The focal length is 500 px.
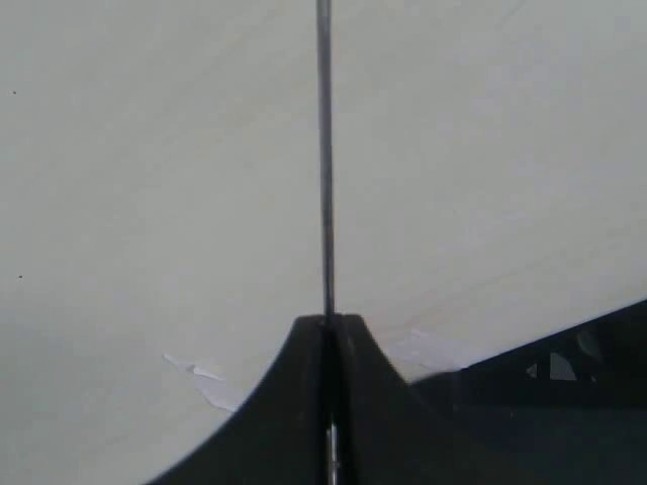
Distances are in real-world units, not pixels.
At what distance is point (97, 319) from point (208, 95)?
147 millimetres

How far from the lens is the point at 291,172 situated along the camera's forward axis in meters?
0.224

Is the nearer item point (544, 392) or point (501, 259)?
point (501, 259)

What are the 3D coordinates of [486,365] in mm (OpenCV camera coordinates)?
(82, 72, 249)

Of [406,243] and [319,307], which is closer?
[406,243]

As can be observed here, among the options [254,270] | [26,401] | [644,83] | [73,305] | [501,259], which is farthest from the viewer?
[26,401]

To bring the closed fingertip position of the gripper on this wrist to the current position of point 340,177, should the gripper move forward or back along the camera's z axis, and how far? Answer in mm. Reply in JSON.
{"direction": "forward", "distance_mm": 102}

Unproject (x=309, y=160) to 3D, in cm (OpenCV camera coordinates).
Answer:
(-0.5, -2.7, 22.0)

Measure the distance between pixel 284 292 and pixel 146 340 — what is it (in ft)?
0.292

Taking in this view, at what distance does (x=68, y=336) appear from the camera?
288mm

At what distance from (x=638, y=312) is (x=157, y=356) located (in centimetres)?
24.4

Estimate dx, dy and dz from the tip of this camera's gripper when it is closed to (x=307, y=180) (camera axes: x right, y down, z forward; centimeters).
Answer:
(-0.8, -5.0, 10.5)

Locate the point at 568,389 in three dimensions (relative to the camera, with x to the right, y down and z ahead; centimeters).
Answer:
(12.1, 8.3, 24.7)

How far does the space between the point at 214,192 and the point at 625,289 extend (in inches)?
7.45

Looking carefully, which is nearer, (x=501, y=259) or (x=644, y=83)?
(x=644, y=83)

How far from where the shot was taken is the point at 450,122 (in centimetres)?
20.4

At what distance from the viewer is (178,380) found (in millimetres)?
288

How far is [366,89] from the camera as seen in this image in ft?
0.670

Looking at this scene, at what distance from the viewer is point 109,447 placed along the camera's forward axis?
0.322m

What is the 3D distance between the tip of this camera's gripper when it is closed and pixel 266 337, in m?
0.152

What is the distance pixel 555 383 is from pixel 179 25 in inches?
9.42

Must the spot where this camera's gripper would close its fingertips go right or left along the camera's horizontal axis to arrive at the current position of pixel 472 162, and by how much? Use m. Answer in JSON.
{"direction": "right", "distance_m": 0.062}

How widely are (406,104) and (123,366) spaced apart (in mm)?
217

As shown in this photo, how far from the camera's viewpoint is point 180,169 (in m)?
0.232

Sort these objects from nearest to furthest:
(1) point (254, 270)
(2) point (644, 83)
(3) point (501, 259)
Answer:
(2) point (644, 83) → (3) point (501, 259) → (1) point (254, 270)

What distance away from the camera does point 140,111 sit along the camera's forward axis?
224 millimetres

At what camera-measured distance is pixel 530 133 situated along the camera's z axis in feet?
0.660
